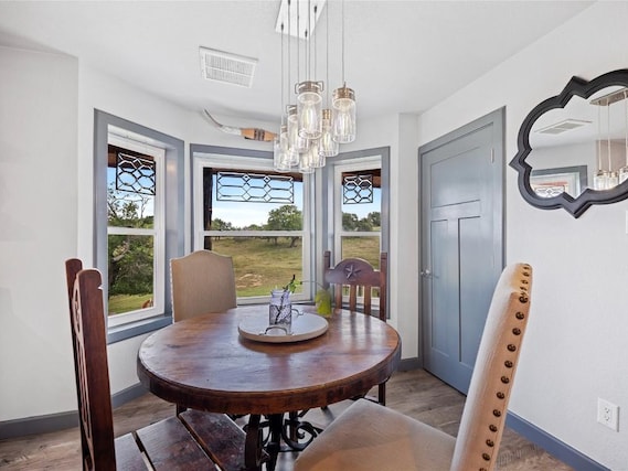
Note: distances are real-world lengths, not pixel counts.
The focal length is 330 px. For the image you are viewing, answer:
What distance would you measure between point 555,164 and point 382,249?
1.62 meters

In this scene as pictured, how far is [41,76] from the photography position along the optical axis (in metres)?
2.16

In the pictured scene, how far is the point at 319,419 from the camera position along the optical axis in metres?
2.21

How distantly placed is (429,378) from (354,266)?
1.43 meters

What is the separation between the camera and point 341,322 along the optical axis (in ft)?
5.72

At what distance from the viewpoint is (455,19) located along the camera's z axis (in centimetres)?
176

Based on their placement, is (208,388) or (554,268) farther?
(554,268)

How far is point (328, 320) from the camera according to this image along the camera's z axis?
1806 millimetres

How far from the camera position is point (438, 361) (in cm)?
287

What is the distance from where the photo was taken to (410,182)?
3084 mm

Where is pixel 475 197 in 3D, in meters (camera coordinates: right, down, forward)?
(1.23, -0.29, 2.48)

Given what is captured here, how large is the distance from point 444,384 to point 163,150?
319 centimetres

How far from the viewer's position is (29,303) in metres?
2.13

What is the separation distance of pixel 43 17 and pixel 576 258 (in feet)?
10.3

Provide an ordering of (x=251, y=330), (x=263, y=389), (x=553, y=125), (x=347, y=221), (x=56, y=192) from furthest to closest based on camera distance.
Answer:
(x=347, y=221) → (x=56, y=192) → (x=553, y=125) → (x=251, y=330) → (x=263, y=389)

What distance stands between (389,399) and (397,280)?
3.37 feet

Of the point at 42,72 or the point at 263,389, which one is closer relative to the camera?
the point at 263,389

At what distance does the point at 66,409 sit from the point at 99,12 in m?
2.39

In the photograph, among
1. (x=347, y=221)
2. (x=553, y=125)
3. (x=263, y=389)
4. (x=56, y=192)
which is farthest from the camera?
(x=347, y=221)

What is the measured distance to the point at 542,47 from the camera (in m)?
1.91

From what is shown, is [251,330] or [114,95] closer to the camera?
[251,330]

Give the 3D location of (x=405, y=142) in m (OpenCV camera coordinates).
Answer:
(0.87, -0.87, 3.09)

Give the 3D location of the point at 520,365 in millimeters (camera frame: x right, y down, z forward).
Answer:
(1335, 840, 2085)
